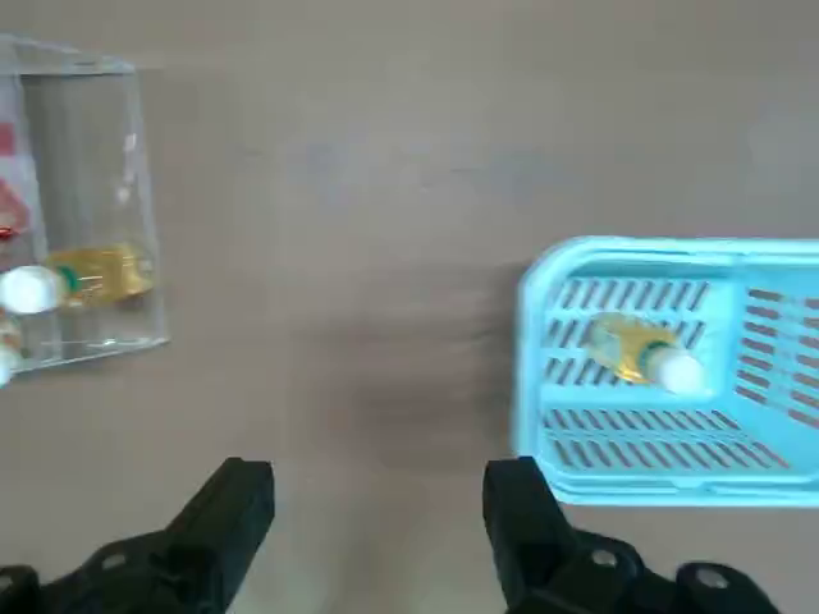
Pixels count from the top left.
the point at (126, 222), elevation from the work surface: 0 millimetres.
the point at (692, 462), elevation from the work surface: 135 millimetres.
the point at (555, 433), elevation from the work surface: 83 millimetres.
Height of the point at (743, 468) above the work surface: 147 millimetres.
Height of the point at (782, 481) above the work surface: 165 millimetres.
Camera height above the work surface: 577 millimetres.
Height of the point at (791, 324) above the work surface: 86 millimetres.
